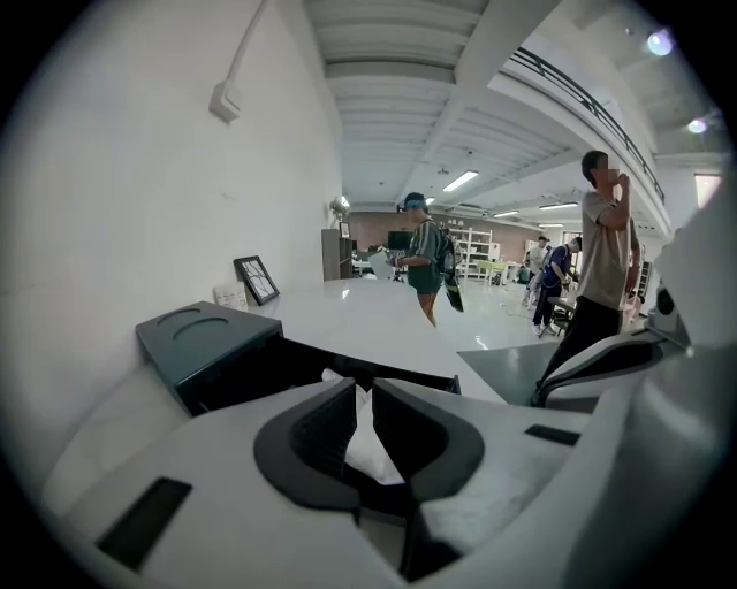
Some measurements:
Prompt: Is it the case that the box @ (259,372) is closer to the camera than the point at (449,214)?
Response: yes

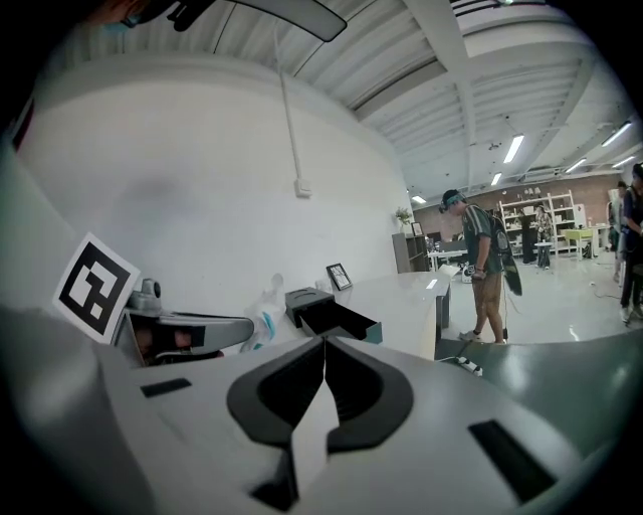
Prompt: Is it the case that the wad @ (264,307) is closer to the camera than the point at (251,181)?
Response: yes

